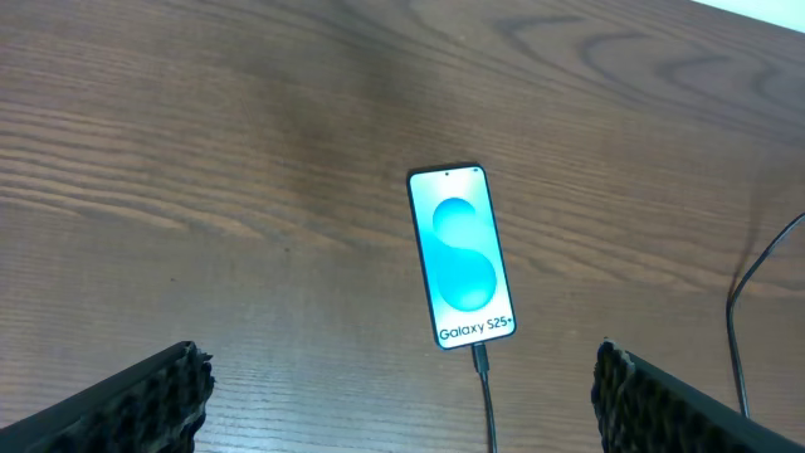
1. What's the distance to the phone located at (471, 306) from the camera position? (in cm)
35.8
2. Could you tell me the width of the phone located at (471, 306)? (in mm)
74
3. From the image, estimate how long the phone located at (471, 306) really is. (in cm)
15.8
